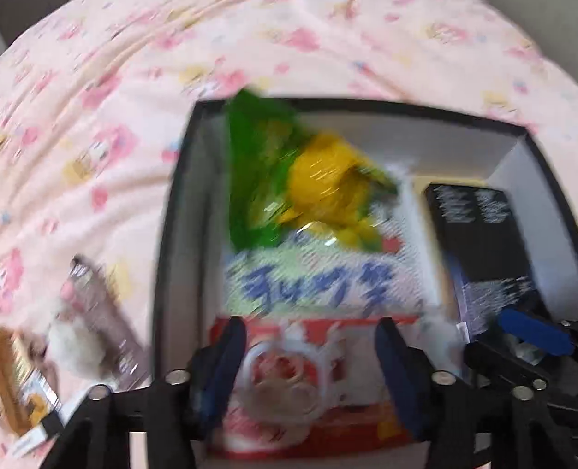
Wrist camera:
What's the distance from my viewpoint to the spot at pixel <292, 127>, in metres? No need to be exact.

That's 0.18 m.

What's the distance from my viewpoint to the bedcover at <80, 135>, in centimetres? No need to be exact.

Somewhere near 28 cm.

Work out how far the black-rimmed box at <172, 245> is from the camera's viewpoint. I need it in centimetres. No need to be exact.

It's about 14 cm away.

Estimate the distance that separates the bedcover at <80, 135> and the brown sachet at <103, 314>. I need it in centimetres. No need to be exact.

Around 25 cm.

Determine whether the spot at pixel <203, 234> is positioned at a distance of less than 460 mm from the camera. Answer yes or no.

yes

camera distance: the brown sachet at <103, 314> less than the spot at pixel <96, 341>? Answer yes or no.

no

